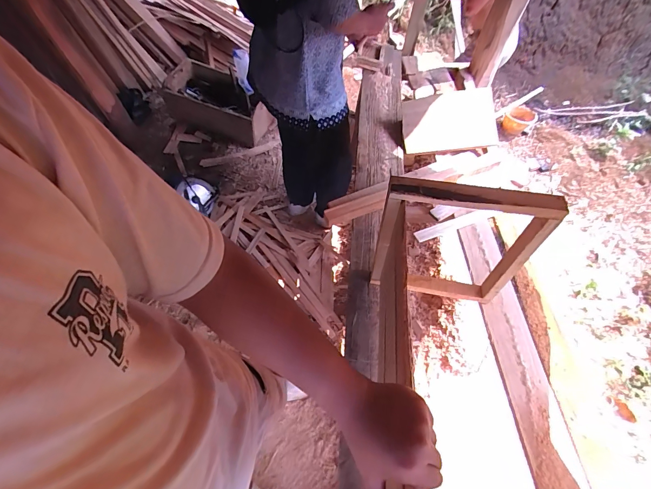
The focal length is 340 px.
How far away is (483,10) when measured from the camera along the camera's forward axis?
144.0 centimetres

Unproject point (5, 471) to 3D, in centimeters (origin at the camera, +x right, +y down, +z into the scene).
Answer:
(-15.1, 10.7, 16.0)

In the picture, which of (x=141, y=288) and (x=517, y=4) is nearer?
(x=141, y=288)

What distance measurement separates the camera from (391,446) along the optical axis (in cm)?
36.5

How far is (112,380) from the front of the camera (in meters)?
0.210

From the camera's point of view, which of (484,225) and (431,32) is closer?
(484,225)

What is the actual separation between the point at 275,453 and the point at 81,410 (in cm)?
119.1

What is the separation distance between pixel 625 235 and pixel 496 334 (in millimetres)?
1972

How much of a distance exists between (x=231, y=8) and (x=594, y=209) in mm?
2766

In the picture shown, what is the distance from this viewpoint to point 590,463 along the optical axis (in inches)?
25.47

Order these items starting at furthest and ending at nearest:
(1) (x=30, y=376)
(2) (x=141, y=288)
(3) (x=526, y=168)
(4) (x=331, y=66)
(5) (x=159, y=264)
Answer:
(3) (x=526, y=168)
(4) (x=331, y=66)
(2) (x=141, y=288)
(5) (x=159, y=264)
(1) (x=30, y=376)

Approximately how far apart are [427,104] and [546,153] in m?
1.762

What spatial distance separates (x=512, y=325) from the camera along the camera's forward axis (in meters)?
0.787

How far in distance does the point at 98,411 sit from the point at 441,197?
534 mm

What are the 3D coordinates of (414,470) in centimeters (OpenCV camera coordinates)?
(9.3, 23.6, 35.4)

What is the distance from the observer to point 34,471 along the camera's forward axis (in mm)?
172

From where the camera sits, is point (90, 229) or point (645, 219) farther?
point (645, 219)

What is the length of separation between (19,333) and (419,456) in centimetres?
35.8

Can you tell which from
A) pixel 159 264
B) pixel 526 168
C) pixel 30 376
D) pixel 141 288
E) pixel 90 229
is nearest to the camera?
pixel 30 376

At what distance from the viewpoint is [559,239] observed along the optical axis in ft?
6.916

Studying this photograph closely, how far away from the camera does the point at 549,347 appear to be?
29.72 inches

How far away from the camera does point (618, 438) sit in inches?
67.89

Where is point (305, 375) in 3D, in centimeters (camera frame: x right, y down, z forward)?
(-2.3, 15.1, 39.0)
